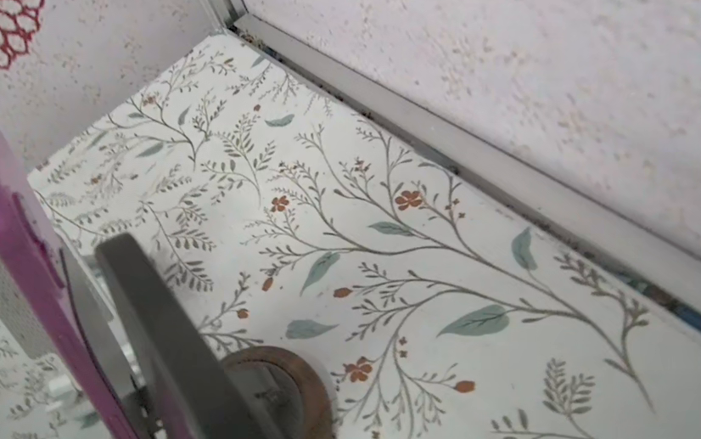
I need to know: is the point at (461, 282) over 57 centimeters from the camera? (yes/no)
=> No
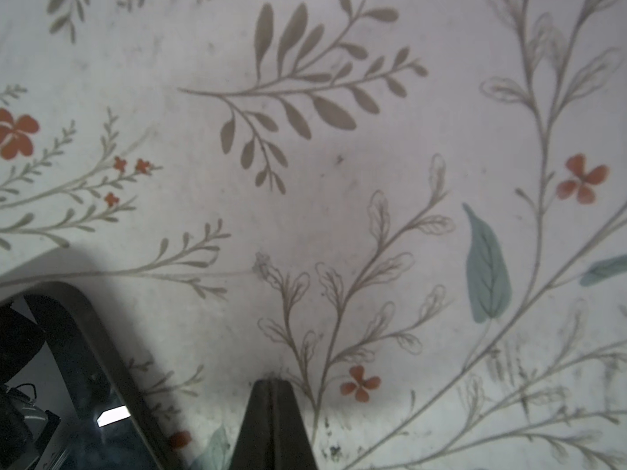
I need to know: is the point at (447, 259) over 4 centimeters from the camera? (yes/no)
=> Yes
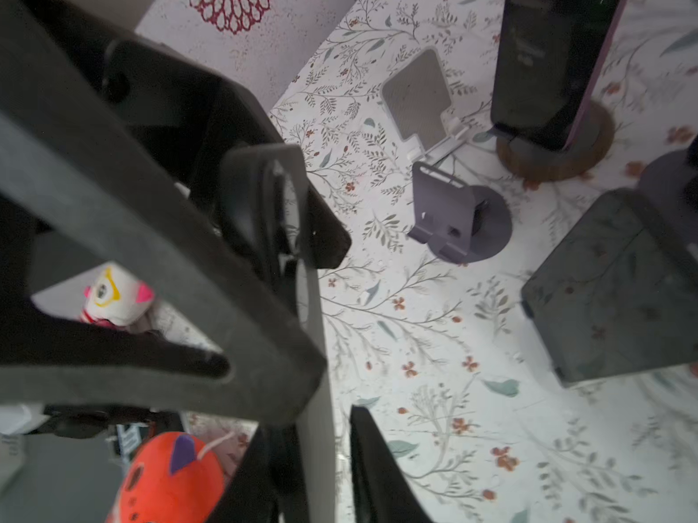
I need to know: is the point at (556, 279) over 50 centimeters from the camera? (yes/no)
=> No
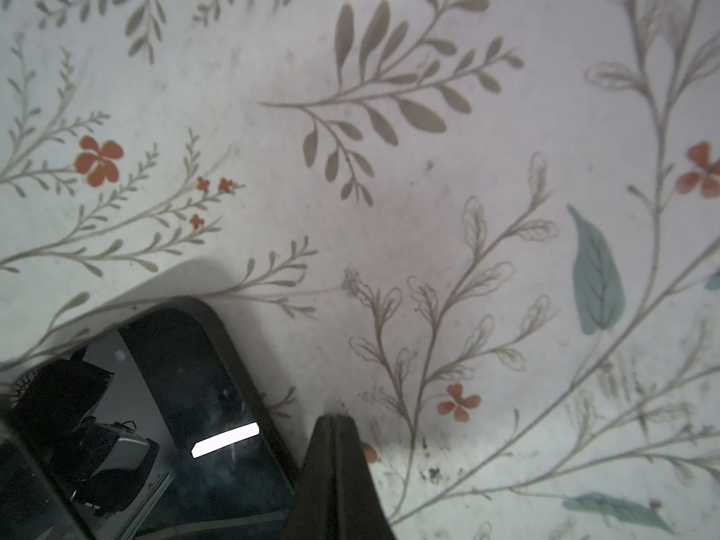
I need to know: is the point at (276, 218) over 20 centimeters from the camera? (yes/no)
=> No
